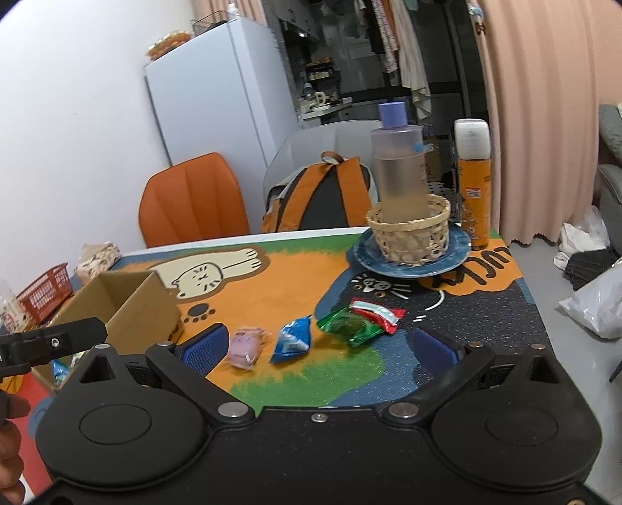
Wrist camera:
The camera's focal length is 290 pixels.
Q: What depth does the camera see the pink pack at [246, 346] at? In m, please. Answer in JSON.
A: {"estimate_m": 0.297}
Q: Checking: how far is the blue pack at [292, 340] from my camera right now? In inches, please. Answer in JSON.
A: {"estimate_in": 11.1}
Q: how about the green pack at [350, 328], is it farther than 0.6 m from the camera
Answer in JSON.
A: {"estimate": false}
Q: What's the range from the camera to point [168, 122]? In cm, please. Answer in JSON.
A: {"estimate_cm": 110.5}
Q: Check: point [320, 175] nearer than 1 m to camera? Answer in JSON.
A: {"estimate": true}
